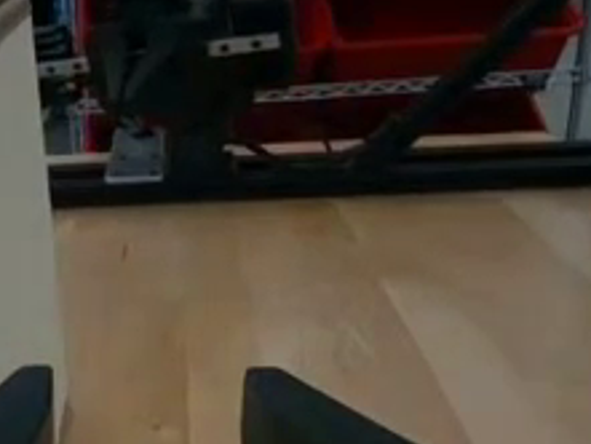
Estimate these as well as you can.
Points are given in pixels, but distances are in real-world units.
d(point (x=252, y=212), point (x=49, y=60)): 8.5 inches
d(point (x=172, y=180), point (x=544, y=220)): 11.4 inches
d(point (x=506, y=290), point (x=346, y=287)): 3.8 inches
